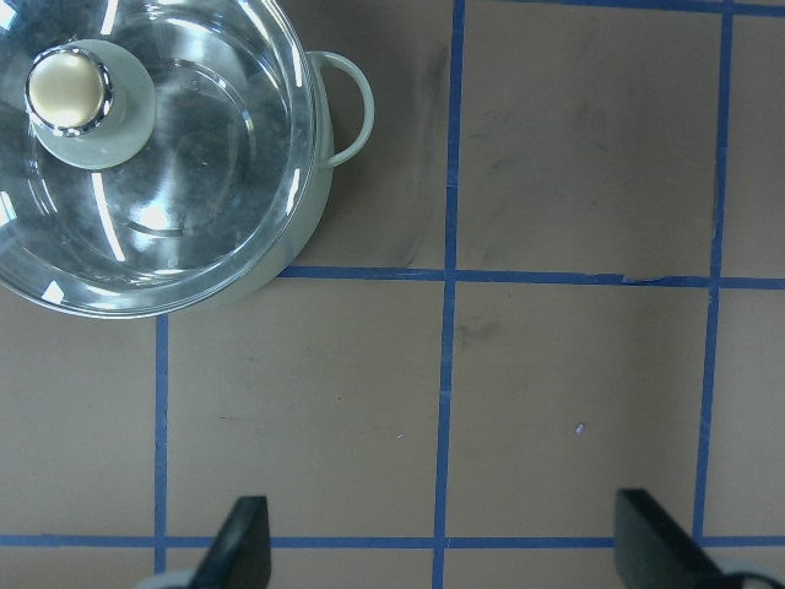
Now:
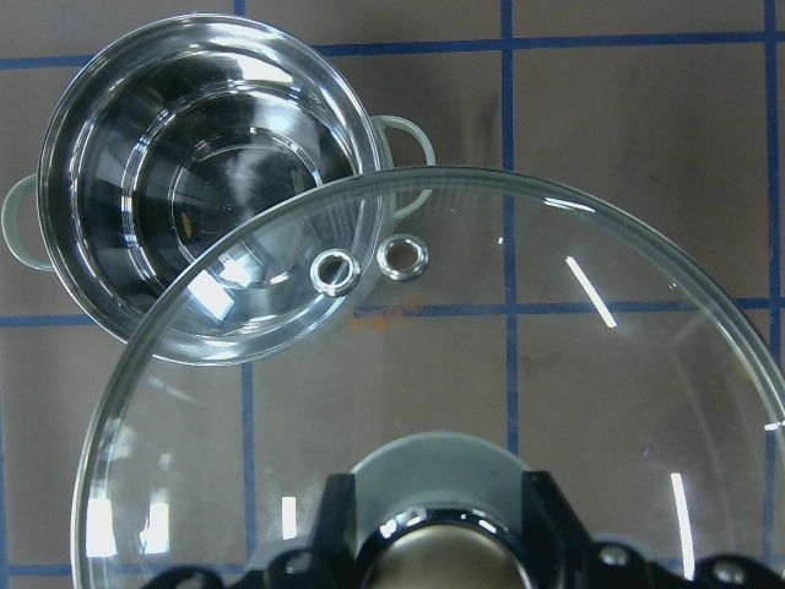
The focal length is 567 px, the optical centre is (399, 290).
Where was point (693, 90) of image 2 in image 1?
[648, 58]
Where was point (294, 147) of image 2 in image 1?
[222, 83]
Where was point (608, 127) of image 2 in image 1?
[561, 90]
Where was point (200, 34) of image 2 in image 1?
out of view
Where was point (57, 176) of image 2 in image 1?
out of view
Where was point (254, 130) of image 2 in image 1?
[178, 63]
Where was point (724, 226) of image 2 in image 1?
[669, 201]
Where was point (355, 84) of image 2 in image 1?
[295, 22]
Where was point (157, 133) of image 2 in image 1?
hidden
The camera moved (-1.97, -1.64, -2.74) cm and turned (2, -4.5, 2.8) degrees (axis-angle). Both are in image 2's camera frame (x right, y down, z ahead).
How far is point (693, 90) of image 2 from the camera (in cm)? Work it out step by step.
Match in image 1: (648, 58)
Lens distortion: small
With the camera's turn undone = (648, 58) rotated by (-2, 4.5, -2.8) degrees = (687, 59)
Parallax in y = 59 − 90 = -31 px
Pixels from centre = 59 − 290 = -231 px
Depth = (focal length × move down − pixels from centre × move ahead) / parallax = (567 × (-1.64) − (-231) × (-2.74)) / (-31) = (-929.88 − 632.94) / (-31) = -1562.82 / (-31) = 50.4 cm
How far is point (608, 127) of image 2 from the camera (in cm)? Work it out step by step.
Match in image 1: (561, 90)
Lens distortion: small
With the camera's turn undone = (561, 90) rotated by (-2, 4.5, -2.8) degrees = (598, 98)
Parallax in y = 98 − 127 = -29 px
Pixels from centre = 98 − 290 = -192 px
Depth = (focal length × move down − pixels from centre × move ahead) / parallax = (567 × (-1.64) − (-192) × (-2.74)) / (-29) = (-929.88 − 526.08) / (-29) = -1455.96 / (-29) = 50.2 cm
